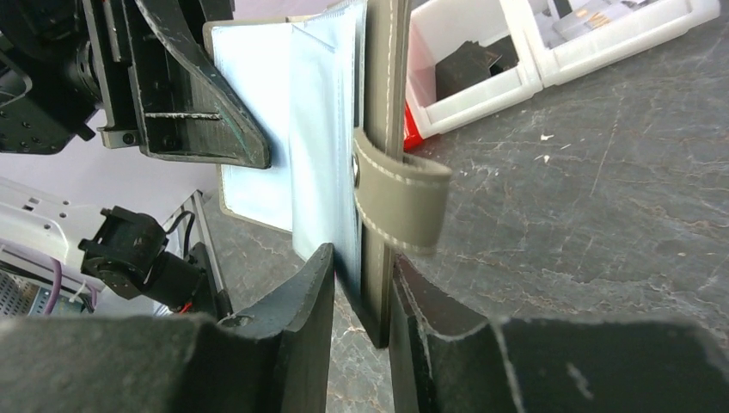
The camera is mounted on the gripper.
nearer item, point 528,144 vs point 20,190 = point 528,144
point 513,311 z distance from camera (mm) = 255
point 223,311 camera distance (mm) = 459
